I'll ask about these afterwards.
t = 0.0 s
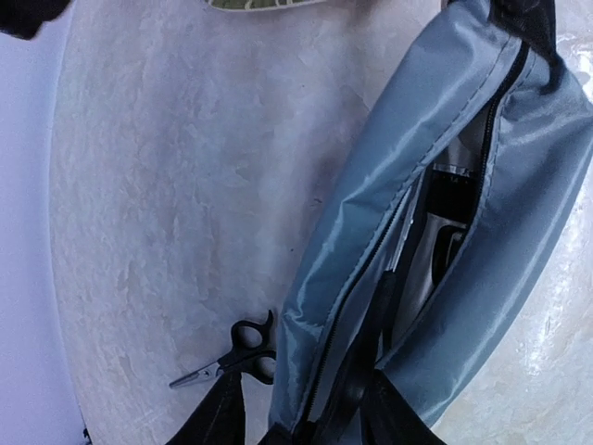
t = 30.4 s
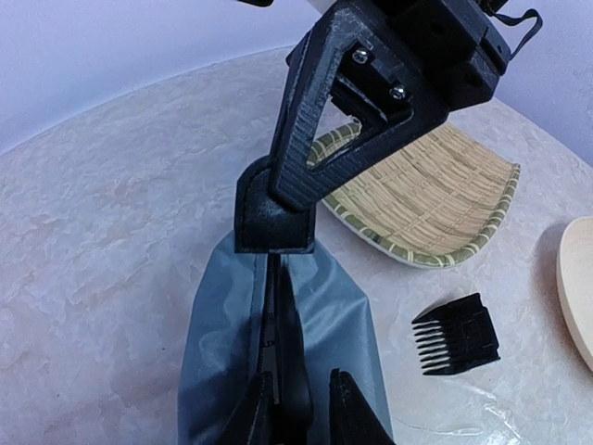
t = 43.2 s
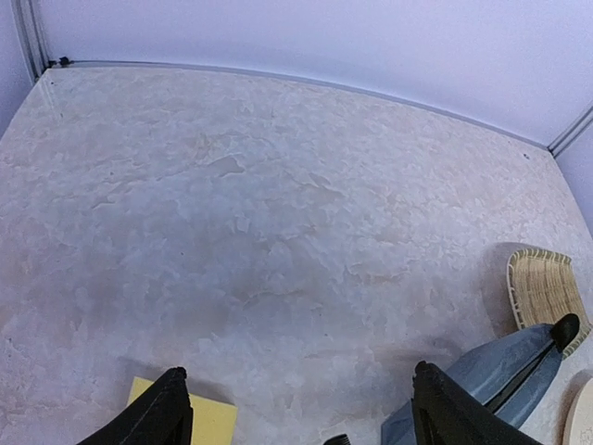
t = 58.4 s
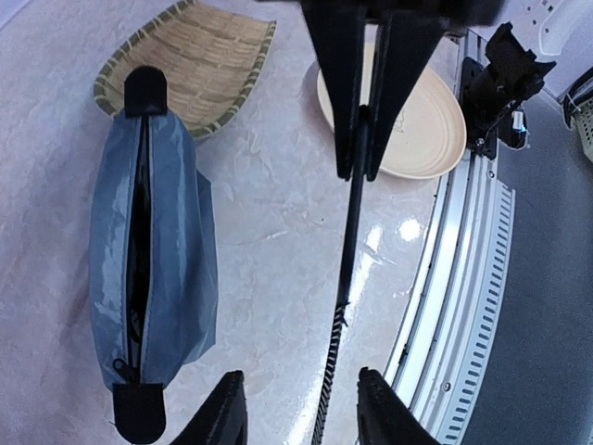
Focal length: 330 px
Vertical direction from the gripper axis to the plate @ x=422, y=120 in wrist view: up
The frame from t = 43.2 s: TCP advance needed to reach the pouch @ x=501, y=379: 3.0 in
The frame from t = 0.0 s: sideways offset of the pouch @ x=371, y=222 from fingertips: right 0.9 in
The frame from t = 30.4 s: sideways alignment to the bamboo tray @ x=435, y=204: right 4.9 in
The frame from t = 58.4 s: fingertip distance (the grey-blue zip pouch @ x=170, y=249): 5.3 in
